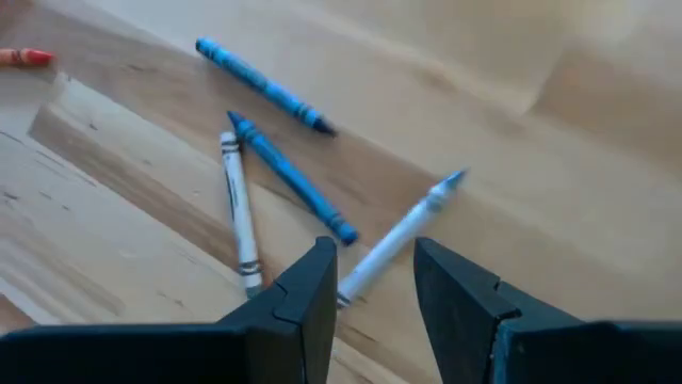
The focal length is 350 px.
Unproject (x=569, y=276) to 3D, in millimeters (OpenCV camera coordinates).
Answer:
(94, 36, 145)

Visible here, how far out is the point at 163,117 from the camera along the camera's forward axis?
189 mm

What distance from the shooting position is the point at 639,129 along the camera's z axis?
5.66 inches

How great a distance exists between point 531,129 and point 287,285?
0.434 feet

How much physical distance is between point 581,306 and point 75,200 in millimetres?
264

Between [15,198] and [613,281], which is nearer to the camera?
[613,281]

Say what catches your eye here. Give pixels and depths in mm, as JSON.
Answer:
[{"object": "white crayon", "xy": [396, 240], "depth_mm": 156}, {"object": "crayons", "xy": [293, 180], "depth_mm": 166}]

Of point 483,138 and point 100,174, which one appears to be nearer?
point 483,138

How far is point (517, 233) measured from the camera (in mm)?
150

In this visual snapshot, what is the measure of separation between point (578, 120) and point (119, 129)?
0.234m

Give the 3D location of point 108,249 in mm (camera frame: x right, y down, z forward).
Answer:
(-133, 32, 190)

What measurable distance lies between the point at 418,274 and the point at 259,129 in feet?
0.382

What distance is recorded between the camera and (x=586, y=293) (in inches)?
5.63

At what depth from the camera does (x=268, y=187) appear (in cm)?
17.4

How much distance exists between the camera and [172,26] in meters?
0.193

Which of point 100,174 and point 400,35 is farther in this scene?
point 100,174

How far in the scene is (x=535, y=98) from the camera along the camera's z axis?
153 mm

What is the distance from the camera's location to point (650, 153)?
142 mm
